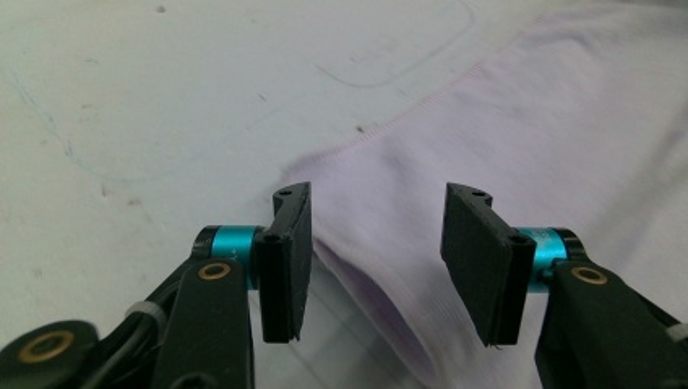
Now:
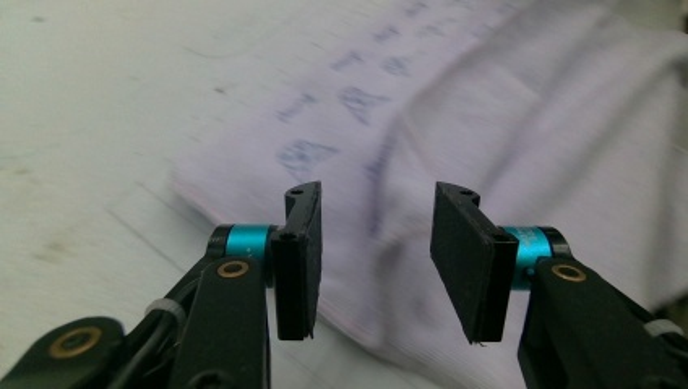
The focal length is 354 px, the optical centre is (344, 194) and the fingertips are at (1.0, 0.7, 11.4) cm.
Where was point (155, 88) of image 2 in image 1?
[285, 113]
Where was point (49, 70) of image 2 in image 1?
[170, 73]
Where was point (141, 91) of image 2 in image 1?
[270, 115]
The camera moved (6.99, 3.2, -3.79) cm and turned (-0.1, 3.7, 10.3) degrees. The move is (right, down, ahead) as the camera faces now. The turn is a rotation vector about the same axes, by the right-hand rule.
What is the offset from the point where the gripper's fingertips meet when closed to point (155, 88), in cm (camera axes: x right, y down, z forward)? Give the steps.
Match in image 1: (285, 113)
Lens distortion: small
Without the rotation = (285, 113) rotated by (0.1, -3.7, -10.3) degrees = (247, 125)
Shift in x = 247 - 155 = 92 px
Pixels from centre = 247 - 344 = -97 px
Depth = (focal length * move right - pixels from centre * move ahead) / shift = (354 * 6.99 - (-97) * (-3.79)) / 92 = (2474.46 - 367.63) / 92 = 2106.83 / 92 = 22.9 cm
Right of the camera ≈ -12.4 cm
Down from the camera ≈ -7.0 cm
Offset = (right, down, depth) - fingertips = (-12.4, -7.0, 22.9) - (1.0, 0.7, 11.4) = (-13.4, -7.7, 11.5) cm
Would closing now pinch that exact spot? no
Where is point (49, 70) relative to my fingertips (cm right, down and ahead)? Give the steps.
Match in image 1: (170, 73)
Lens distortion: small
Without the rotation = (170, 73) rotated by (0.1, -3.7, -10.3) degrees = (121, 104)
Shift in x = 121 - 49 = 72 px
Pixels from centre = 121 - 344 = -223 px
Depth = (focal length * move right - pixels from centre * move ahead) / shift = (354 * 6.99 - (-223) * (-3.79)) / 72 = (2474.46 - 845.17) / 72 = 1629.29 / 72 = 22.6 cm
Right of the camera ≈ -19.1 cm
Down from the camera ≈ -8.0 cm
Offset = (right, down, depth) - fingertips = (-19.1, -8.0, 22.6) - (1.0, 0.7, 11.4) = (-20.1, -8.7, 11.2) cm
Would closing now pinch that exact spot? no
